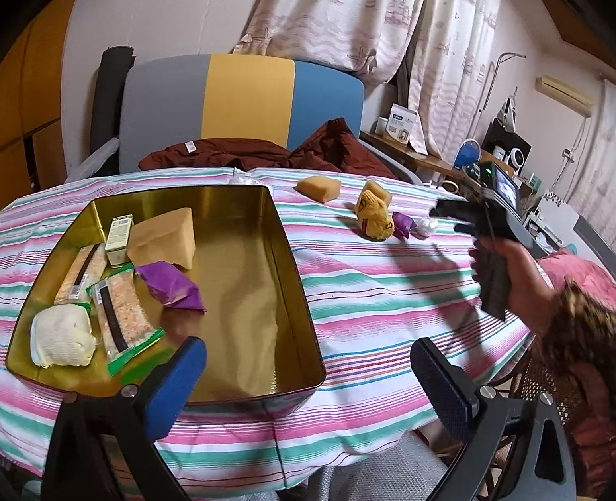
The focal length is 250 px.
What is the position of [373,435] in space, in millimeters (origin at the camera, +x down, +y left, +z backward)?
(157, -57, -160)

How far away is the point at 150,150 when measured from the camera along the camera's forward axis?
0.807 metres

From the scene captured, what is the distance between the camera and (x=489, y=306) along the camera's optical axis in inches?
9.21

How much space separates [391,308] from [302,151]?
0.811m

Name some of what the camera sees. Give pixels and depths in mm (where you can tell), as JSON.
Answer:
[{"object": "dark red cloth", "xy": [245, 156]}, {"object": "purple wrapper", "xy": [170, 287], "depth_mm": 178}, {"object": "tan sponge", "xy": [319, 187], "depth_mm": 442}, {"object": "white pouch", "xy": [62, 340]}, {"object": "gold tin tray", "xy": [294, 277], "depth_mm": 211}]

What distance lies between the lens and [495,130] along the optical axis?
5.643ft

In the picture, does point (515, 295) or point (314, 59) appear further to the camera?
point (314, 59)

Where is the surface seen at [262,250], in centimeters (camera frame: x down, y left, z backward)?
(0.0, 5.8, -30.8)

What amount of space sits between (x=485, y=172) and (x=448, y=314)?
0.679 ft

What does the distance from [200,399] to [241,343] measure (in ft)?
0.213

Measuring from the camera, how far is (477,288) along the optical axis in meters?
0.350

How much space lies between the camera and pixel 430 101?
1171mm

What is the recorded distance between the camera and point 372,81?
1.072m

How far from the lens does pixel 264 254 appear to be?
0.302 m

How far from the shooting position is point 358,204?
1.278 feet

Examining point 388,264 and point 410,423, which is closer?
point 410,423

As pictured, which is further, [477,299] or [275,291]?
[477,299]

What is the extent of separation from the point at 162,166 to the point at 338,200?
68.8 cm
